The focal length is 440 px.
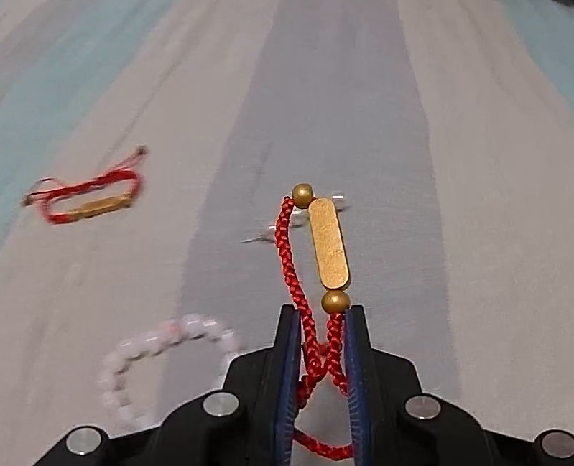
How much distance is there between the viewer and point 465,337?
0.694 feet

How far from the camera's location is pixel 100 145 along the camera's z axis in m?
0.332

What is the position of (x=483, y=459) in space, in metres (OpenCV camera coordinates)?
(0.031, 0.037, 0.060)

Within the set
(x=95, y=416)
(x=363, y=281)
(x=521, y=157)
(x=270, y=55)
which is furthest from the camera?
(x=270, y=55)

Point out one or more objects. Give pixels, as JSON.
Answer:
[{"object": "red cord bracelet", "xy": [315, 298]}]

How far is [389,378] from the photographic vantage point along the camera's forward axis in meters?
0.088

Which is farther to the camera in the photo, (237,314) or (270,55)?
(270,55)

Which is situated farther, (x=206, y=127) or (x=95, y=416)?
(x=206, y=127)

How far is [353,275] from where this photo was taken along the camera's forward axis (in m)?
0.240

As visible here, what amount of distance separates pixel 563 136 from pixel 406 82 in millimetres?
145

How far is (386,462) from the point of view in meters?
0.067

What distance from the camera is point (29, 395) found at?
204 mm

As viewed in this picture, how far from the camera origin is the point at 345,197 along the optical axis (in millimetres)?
276

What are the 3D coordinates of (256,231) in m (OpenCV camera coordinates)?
(-0.018, -0.001, 0.263)

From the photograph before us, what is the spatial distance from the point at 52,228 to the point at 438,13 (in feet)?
1.535

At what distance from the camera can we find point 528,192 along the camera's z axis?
268 mm

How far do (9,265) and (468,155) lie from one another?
332mm

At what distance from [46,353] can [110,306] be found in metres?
0.049
